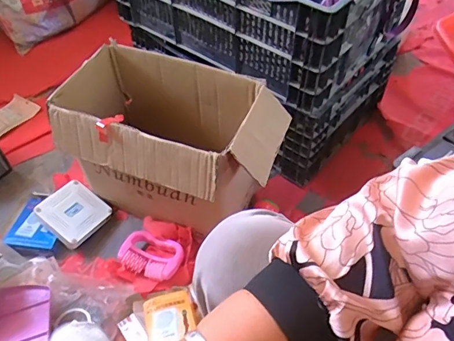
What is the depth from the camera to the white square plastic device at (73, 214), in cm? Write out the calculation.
Edges: (53, 192), (93, 233)
Physical span across the view ~ 12.9 cm
Span in the image = sqrt((93 - 53)**2 + (233 - 192)**2) = 57 px
Focal length ~ 430 px
Depth = focal length * physical span / span in the image = 430 * 12.9 / 57 = 97.3 cm
